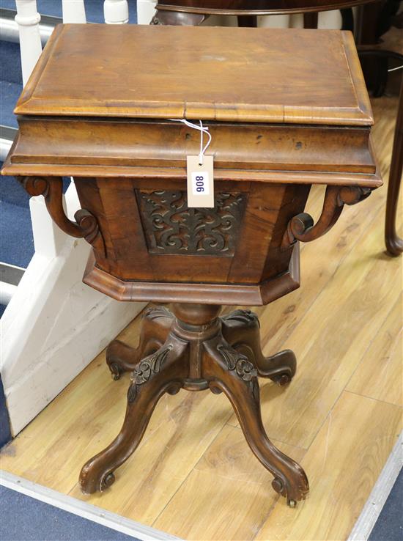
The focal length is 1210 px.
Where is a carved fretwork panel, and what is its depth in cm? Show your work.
Location: (190, 223)
Endpoints: (142, 219), (239, 226)
Size in the image = √((239 - 142)² + (226 - 219)²) = 97 px
Actual size ≈ 14.1 cm
Distance = focal length × actual size / size in the image = 1210 × 14.1 / 97 = 175.9 cm
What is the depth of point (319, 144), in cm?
161.9
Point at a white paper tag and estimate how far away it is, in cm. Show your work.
Location: (200, 182)
Endpoints: (198, 156), (201, 207)
Size in the image = √((201 - 198)² + (207 - 156)²) = 51 px
Actual size ≈ 6.9 cm
Distance = focal length × actual size / size in the image = 1210 × 6.9 / 51 = 163.7 cm
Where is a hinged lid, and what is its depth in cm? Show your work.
Location: (199, 74)
Endpoints: (35, 71), (363, 83)
Size in the image = √((363 - 35)² + (83 - 71)²) = 328 px
Actual size ≈ 45.7 cm
Distance = focal length × actual size / size in the image = 1210 × 45.7 / 328 = 168.6 cm
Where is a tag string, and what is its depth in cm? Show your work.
Location: (201, 133)
Endpoints: (183, 118), (206, 149)
Size in the image = √((206 - 183)² + (149 - 118)²) = 39 px
Actual size ≈ 5.1 cm
Distance = focal length × actual size / size in the image = 1210 × 5.1 / 39 = 158.2 cm
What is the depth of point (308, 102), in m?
1.612
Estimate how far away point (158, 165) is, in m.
1.626
